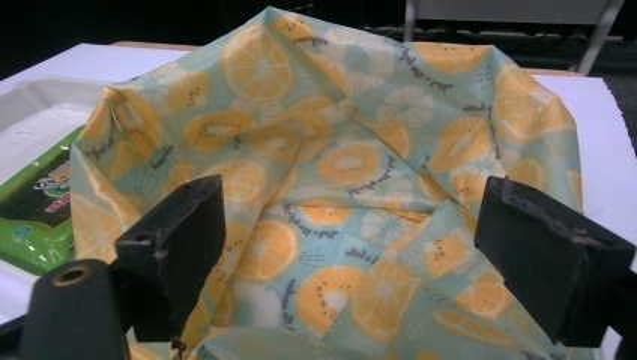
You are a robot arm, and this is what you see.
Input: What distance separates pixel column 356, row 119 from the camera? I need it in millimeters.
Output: ~242 mm
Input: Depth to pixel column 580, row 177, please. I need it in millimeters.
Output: ~152 mm
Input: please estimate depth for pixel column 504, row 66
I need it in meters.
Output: ~0.188 m
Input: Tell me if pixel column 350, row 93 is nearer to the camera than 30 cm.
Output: yes
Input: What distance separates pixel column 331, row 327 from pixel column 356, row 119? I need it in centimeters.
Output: ~14.2 cm
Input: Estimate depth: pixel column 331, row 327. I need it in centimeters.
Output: ~18.1 cm
